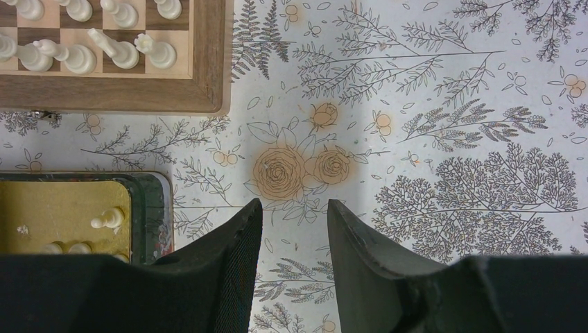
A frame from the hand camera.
The sideways correction needed to align the end effector with the square wooden chessboard near <184, 89> is 77 mm to the left.
